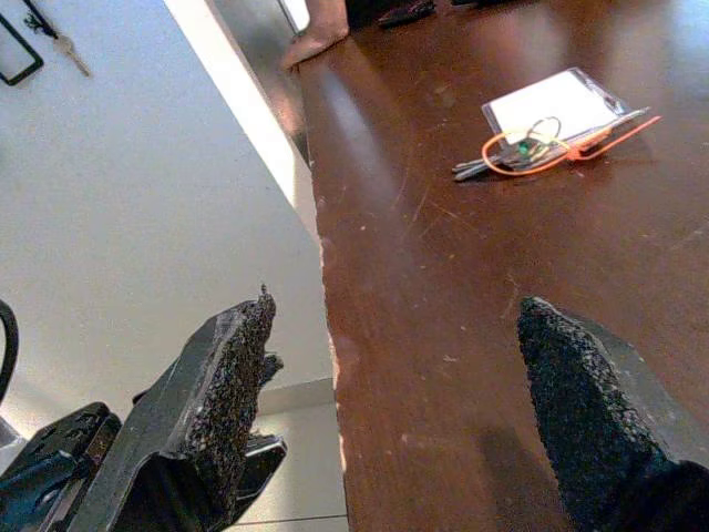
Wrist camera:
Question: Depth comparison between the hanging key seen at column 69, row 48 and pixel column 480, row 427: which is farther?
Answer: the hanging key seen at column 69, row 48

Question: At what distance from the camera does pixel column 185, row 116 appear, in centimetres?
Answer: about 68.3 centimetres

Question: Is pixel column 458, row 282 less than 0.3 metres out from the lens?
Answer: yes

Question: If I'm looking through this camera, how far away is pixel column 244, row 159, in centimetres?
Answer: about 71.0 centimetres

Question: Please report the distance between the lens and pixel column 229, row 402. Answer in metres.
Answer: about 0.080 metres

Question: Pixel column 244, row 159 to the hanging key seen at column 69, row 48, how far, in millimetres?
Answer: about 284 millimetres

